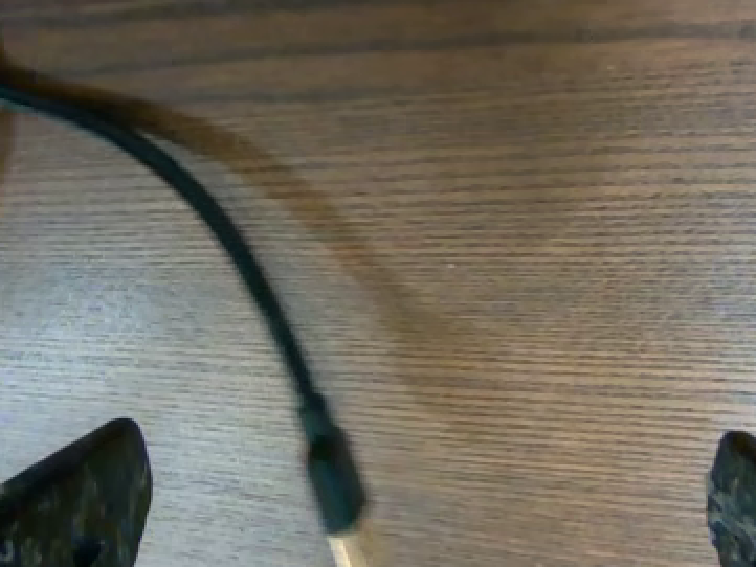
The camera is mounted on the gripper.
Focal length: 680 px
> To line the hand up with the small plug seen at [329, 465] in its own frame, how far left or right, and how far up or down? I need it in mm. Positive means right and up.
(-27, -58)
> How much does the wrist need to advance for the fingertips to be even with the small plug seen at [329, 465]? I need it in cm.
6.1
